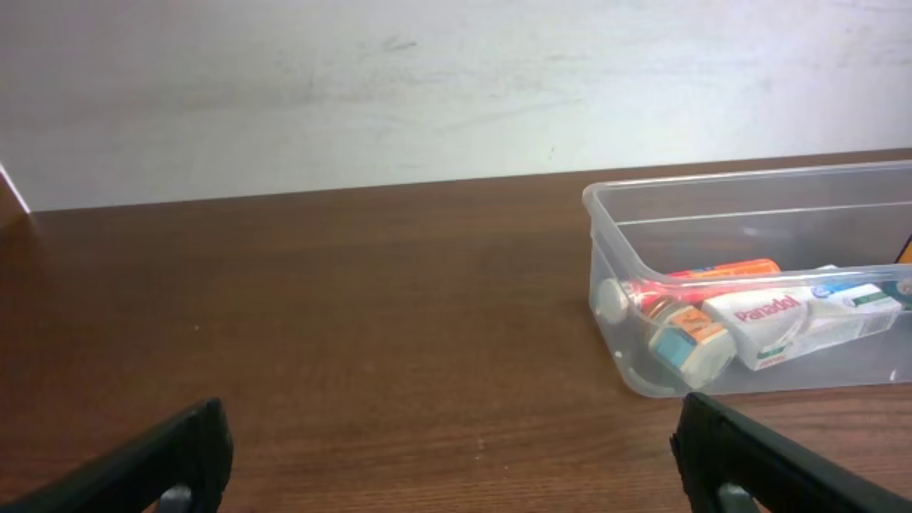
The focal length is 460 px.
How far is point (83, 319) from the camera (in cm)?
41.0
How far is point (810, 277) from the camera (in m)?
0.238
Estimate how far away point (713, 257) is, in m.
0.375
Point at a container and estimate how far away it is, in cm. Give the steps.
Position in the image: (812, 218)
Opposite edges: (746, 173), (761, 391)
Size in pixels = √((761 - 746)² + (391 - 173)²) = 219 px
Actual size ≈ 15.9 cm
Depth = focal length · actual size / size in pixels = 460 · 15.9 / 219 = 33.4 cm
